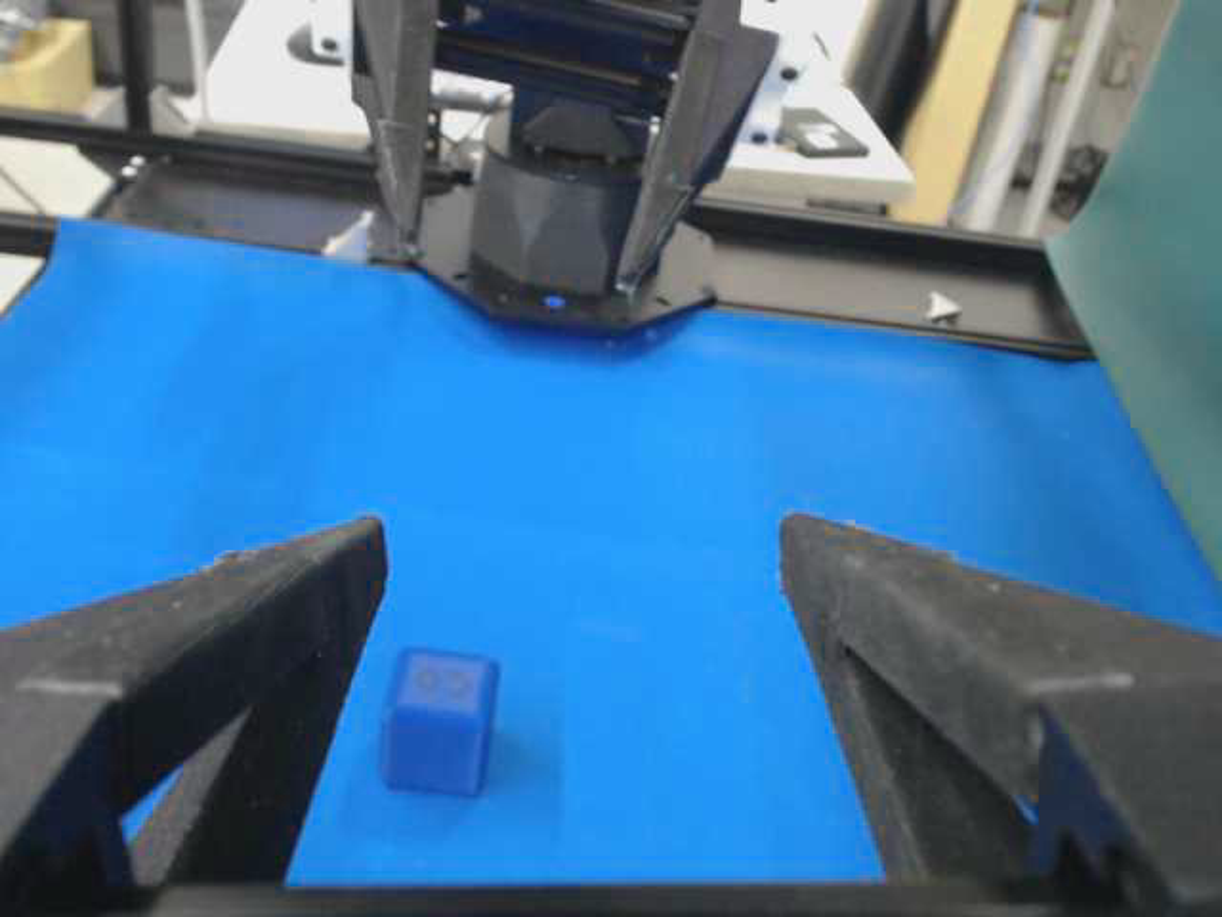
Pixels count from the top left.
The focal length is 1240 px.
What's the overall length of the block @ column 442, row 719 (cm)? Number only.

5.5

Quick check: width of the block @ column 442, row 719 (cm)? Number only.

3.7

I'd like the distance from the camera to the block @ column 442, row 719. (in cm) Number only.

44.6

